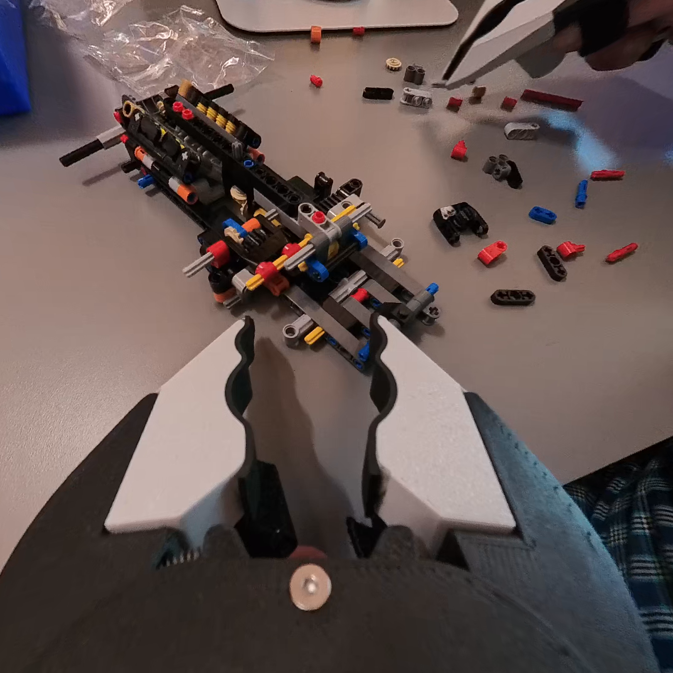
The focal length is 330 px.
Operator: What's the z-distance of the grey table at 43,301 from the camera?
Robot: 15.2 cm.
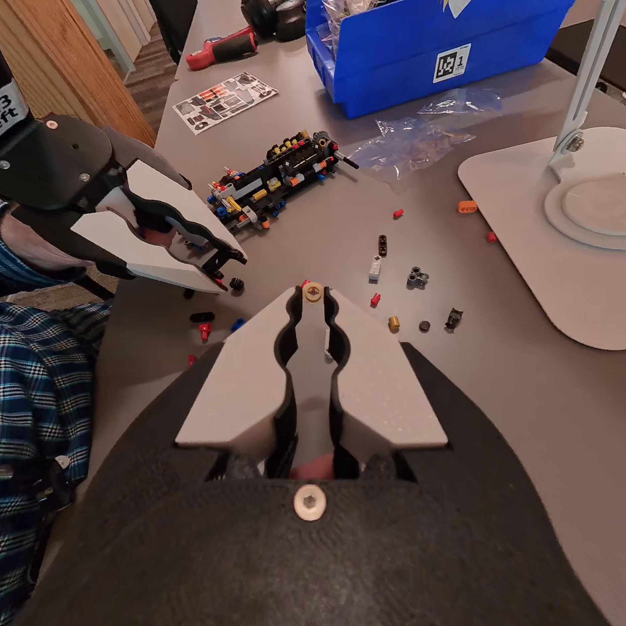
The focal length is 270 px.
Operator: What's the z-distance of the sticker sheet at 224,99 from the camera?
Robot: 49.0 cm.
